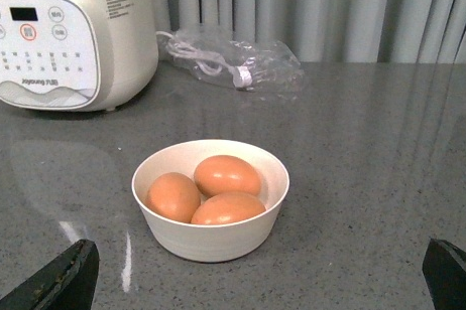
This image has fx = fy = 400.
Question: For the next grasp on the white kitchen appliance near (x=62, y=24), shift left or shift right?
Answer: The answer is left.

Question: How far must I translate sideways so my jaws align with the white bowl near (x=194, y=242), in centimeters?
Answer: I'd say 2.7 centimeters left.

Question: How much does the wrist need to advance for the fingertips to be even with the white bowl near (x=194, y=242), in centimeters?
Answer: 13.3 centimeters in the pointing direction.

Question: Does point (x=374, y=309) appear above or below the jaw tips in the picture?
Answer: Point (x=374, y=309) appears below the jaw tips in the picture.

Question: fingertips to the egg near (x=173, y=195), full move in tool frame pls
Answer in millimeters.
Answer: It's 43 millimeters left, 102 millimeters down and 169 millimeters forward.

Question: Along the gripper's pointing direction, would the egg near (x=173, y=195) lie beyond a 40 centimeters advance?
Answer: No

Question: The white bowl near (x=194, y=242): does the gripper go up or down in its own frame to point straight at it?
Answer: Shift down.

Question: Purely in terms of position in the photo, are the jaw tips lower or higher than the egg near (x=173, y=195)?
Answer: In the photo, the jaw tips appear lower than the egg near (x=173, y=195).

